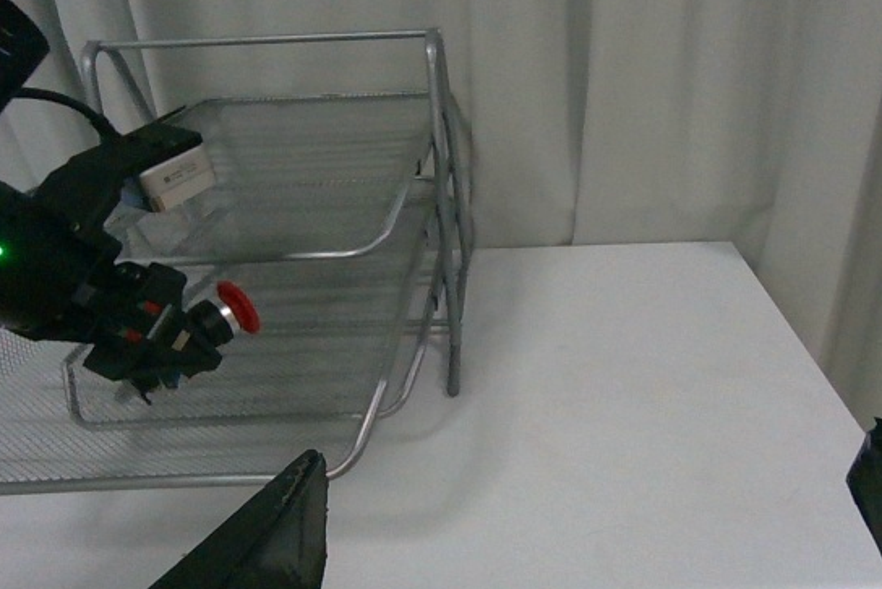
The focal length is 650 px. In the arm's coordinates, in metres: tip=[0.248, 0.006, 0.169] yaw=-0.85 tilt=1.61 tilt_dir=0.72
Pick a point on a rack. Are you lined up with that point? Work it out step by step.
Rack: pixel (385, 239)
Spot straight below the gripper: below the image
Gap right in the image ≈ -0.089 m
Gap up in the image ≈ 0.295 m
Image right, in the arm's axes = (cos(yaw), sin(yaw)) = (cos(-0.85), sin(-0.85)) = (0.660, -0.751)
Image up, in the arm's axes = (-sin(yaw), cos(yaw)) = (0.751, 0.660)
Move = gap right × image right + gap up × image up = -0.089 × (0.660, -0.751) + 0.295 × (0.751, 0.660) = (0.163, 0.262) m
New position = tip + move = (0.248, 0.006) + (0.163, 0.262) = (0.411, 0.268) m
Length of the move = √(0.163² + 0.262²) = 0.309 m
Lined up (within 0.02 m)? 0.309 ≥ 0.02, so no
